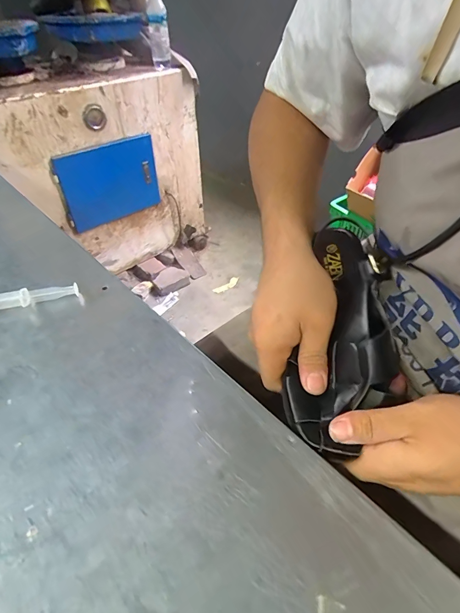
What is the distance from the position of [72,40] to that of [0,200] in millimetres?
1248

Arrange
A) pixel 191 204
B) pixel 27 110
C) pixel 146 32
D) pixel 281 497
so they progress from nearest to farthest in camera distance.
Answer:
pixel 281 497, pixel 27 110, pixel 146 32, pixel 191 204

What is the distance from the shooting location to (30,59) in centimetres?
129.4

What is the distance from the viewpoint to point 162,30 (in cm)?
128.1

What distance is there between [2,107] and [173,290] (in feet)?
2.759

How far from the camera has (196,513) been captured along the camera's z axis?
0.234m

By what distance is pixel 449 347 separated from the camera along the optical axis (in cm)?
25.9

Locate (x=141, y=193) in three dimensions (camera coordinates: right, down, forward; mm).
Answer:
(-370, -473, 1451)

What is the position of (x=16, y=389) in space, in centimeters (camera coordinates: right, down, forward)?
(-18.8, 7.3, 30.8)

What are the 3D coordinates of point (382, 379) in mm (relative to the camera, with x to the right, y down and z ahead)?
(128, 61, 291)

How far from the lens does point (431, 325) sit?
0.889ft

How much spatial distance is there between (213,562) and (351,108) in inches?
15.22

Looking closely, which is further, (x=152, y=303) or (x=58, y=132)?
(x=152, y=303)

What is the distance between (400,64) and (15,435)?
1.246 feet

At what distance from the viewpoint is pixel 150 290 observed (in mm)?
1549

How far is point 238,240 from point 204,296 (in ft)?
1.626

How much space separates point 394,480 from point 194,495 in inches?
5.67

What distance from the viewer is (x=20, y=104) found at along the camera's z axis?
109.0 cm

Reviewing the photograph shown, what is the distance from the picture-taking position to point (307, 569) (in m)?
0.211

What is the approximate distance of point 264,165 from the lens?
389mm

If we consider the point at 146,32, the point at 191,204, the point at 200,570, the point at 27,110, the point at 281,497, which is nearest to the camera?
the point at 200,570

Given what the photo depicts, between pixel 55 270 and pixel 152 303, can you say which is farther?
pixel 152 303

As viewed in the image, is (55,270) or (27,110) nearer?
(55,270)
